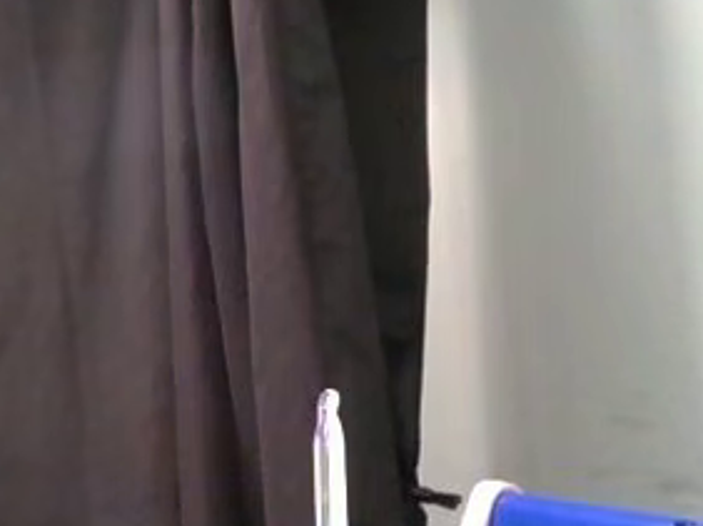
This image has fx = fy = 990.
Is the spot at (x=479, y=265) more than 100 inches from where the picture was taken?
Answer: No.
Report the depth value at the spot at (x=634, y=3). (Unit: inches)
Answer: That's 38.9 inches.
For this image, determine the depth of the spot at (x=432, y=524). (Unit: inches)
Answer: The depth is 48.5 inches.
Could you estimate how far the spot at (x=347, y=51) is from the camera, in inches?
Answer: Estimated at 47.2 inches.
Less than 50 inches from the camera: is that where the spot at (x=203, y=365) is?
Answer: Yes.
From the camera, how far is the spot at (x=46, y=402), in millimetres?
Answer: I'd estimate 1095 millimetres.
